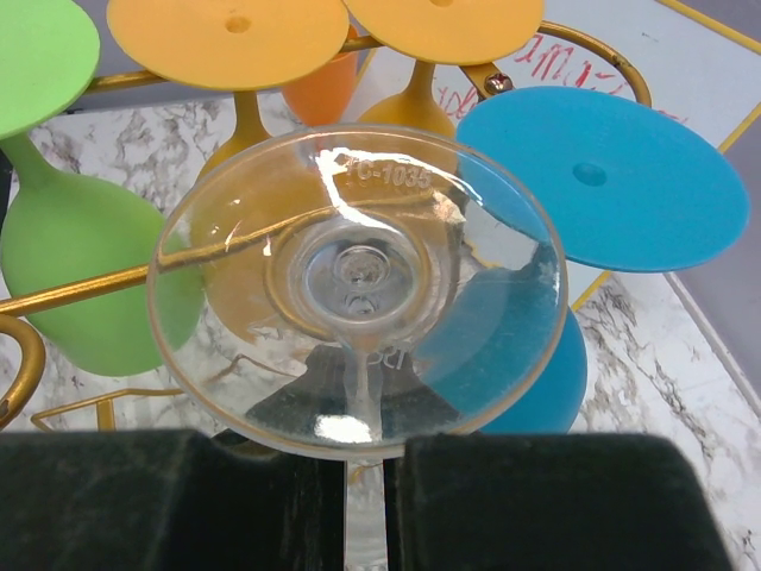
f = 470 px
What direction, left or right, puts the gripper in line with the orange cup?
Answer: left
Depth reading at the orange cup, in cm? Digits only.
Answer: 49.6
